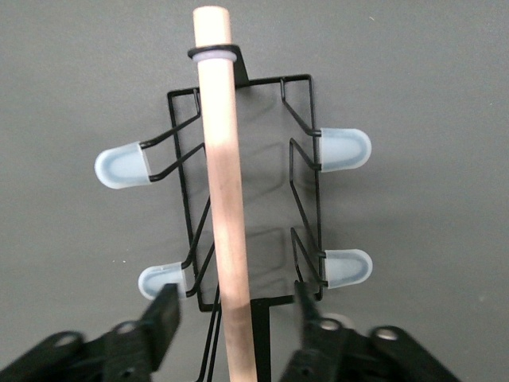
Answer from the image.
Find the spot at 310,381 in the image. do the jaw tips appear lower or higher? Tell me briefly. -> In the image, the jaw tips appear higher than the spot at 310,381.
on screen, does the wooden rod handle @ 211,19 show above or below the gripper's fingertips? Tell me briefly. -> The wooden rod handle @ 211,19 appears above the gripper's fingertips in the frame.
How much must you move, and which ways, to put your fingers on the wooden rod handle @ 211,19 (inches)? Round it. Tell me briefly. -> Travel 0 inches to the left, 5 inches up and 2 inches back.
